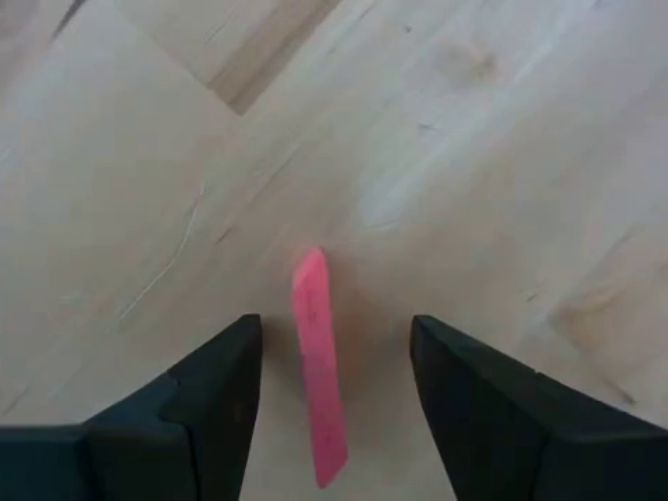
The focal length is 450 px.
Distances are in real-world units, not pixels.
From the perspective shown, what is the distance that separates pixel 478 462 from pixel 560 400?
1.9 cm

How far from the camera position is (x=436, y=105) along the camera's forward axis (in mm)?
107

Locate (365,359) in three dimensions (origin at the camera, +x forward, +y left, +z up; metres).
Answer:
(0.113, -0.007, -0.027)

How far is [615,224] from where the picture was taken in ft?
0.375

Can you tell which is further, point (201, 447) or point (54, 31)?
point (54, 31)

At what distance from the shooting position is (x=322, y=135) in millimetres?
106

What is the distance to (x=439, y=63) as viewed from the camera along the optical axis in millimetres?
106

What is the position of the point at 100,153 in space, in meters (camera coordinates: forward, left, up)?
(0.101, 0.055, 0.023)

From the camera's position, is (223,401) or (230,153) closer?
(223,401)

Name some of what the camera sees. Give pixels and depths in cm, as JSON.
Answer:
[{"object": "thin pink strip", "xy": [317, 365], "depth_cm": 9.6}]

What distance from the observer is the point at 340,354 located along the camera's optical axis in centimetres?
11.2

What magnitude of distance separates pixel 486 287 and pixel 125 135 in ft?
0.307

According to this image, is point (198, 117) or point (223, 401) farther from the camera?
point (198, 117)

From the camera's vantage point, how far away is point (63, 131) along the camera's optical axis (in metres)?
0.100

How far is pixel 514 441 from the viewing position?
0.066 m

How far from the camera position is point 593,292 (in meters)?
0.116

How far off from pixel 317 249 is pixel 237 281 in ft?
0.069

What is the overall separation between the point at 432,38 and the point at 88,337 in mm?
108
